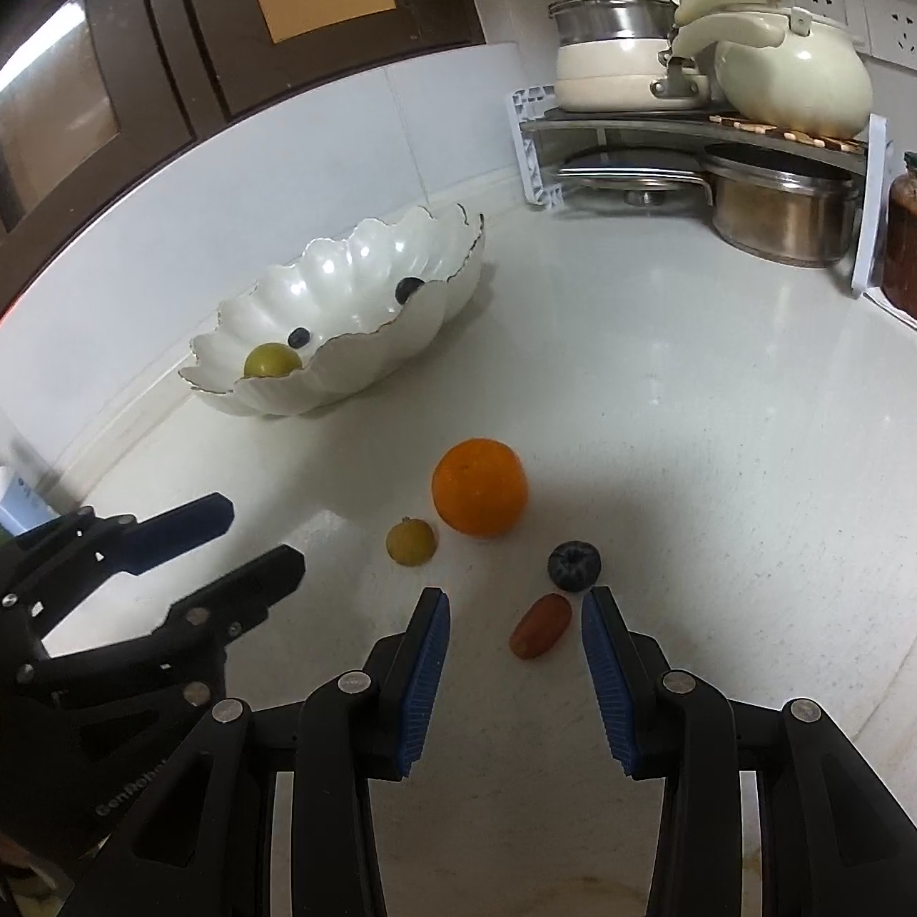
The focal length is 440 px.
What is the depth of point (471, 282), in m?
0.29
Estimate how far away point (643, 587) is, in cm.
17.8
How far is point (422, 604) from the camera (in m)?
0.11
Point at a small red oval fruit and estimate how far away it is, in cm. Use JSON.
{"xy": [546, 619], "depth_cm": 16.5}
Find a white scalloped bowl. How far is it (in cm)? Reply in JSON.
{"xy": [336, 291], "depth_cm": 40.8}
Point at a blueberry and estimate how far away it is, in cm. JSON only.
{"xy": [574, 564], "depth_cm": 17.7}
